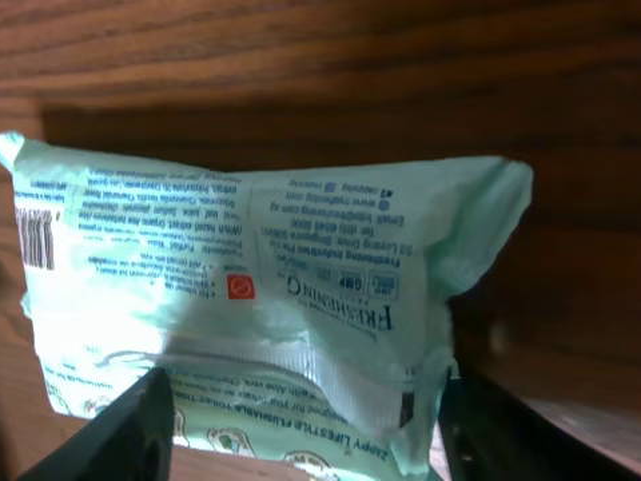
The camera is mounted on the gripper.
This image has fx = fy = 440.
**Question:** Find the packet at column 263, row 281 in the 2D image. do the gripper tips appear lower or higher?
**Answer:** Lower.

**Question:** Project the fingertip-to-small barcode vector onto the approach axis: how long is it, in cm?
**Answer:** 1.7 cm.

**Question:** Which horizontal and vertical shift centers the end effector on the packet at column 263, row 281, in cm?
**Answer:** Left by 0.5 cm, then up by 3.1 cm.

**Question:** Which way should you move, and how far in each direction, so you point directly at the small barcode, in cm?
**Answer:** Left by 5.8 cm, then up by 3.5 cm.

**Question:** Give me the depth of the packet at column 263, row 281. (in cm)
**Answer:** 8.0 cm.

